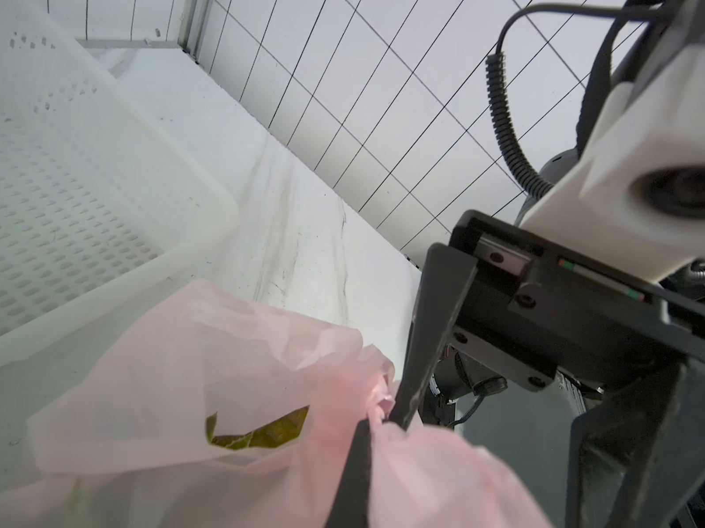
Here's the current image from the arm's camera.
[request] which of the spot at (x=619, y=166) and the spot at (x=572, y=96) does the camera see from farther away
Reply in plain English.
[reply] Of the spot at (x=619, y=166) and the spot at (x=572, y=96), the more distant from the viewpoint is the spot at (x=572, y=96).
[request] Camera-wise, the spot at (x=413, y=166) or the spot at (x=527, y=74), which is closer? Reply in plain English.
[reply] Of the spot at (x=413, y=166) and the spot at (x=527, y=74), nearest the camera position is the spot at (x=527, y=74).
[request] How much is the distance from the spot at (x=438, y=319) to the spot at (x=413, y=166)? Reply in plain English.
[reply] The segment joining the spot at (x=438, y=319) and the spot at (x=413, y=166) has a length of 56.0 cm.
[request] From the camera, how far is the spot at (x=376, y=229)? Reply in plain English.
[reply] The picture puts the spot at (x=376, y=229) at a depth of 72.7 cm.
